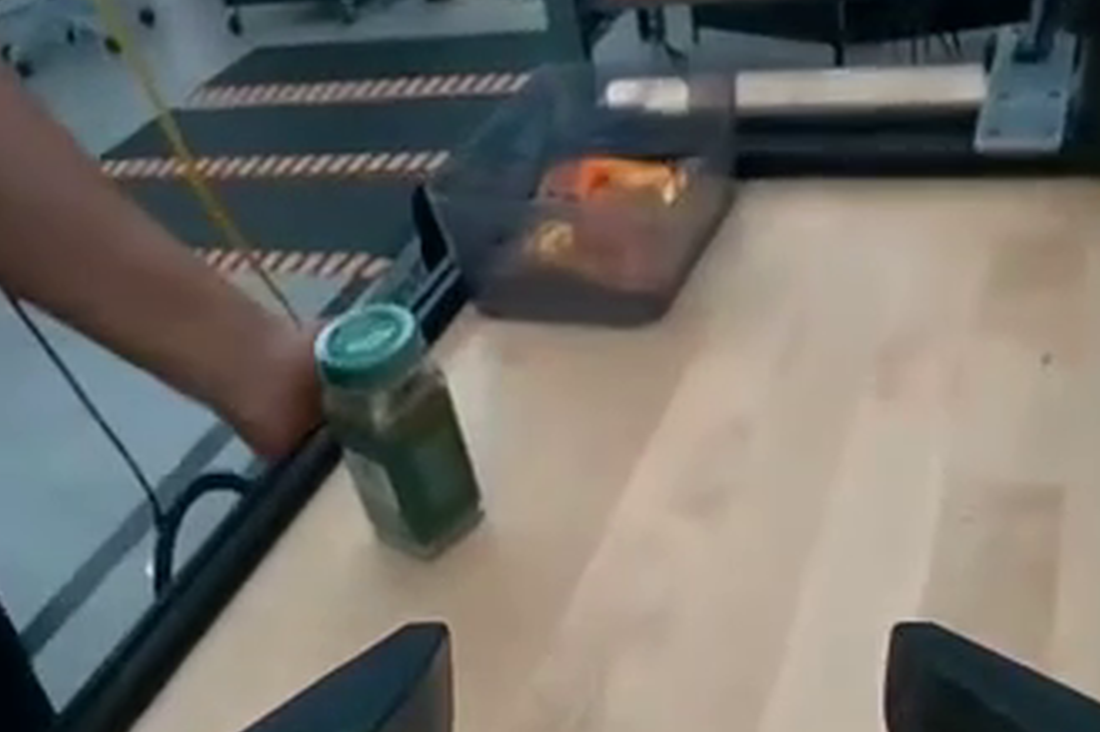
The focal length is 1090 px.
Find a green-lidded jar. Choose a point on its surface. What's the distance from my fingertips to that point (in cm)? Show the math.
Where the fingertips would meet: at (664, 687), depth: about 11.0 cm
Green-lidded jar: at (389, 392), depth: about 45.0 cm
Forward = object depth - fingertip depth = 45.0 - 11.0 = 34.0 cm
Right of the fingertips: about -8.2 cm
Down from the fingertips: about -6.3 cm
Distance = sqrt(forward^2 + right^2 + down^2) = sqrt(34.0^2 + (-8.2)^2 + (-6.3)^2) = 35.5 cm
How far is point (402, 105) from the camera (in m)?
3.411
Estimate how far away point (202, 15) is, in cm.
468.9
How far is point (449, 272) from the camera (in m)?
0.666
